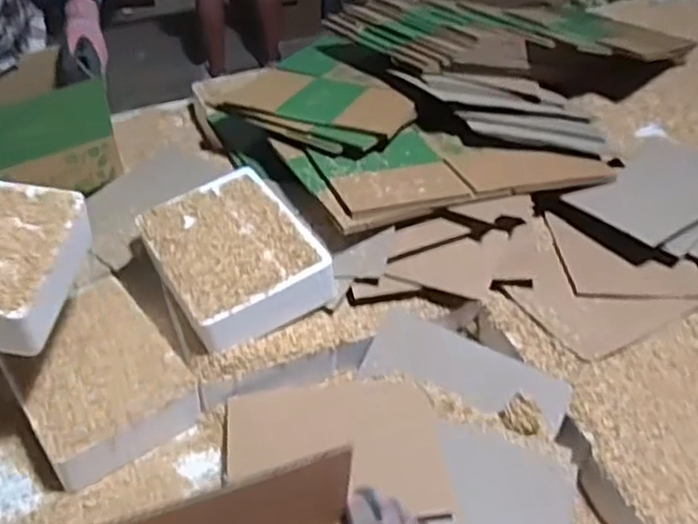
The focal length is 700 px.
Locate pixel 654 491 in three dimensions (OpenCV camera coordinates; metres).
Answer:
(0.312, 0.236, 0.755)

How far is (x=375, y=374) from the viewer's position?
0.88 m

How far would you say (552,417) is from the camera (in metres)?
0.83

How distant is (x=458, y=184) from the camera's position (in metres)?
0.99

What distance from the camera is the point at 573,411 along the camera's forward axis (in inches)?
32.52

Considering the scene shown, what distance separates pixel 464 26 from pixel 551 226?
38.3cm

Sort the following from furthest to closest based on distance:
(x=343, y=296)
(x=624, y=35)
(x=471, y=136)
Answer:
(x=624, y=35), (x=471, y=136), (x=343, y=296)

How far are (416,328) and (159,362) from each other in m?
0.32

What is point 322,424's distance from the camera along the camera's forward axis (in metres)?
0.92

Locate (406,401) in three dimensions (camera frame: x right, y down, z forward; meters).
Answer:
(0.067, 0.168, 0.857)

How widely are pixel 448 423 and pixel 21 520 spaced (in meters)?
0.49

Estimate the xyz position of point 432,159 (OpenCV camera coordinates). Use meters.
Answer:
(0.119, -0.148, 1.032)

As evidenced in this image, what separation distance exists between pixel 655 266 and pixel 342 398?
18.20 inches

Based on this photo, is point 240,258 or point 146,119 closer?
point 240,258

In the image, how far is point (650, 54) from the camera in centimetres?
135.1

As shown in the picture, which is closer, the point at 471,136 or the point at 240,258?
the point at 240,258

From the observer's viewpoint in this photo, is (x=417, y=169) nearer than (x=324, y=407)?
No

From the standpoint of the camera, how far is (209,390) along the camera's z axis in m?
0.82

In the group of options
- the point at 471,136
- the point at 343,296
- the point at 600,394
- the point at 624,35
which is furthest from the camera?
the point at 624,35

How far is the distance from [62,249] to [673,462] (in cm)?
68.6

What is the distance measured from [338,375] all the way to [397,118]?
1.352 ft

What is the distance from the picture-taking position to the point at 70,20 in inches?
41.79

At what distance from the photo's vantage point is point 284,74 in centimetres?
117.4
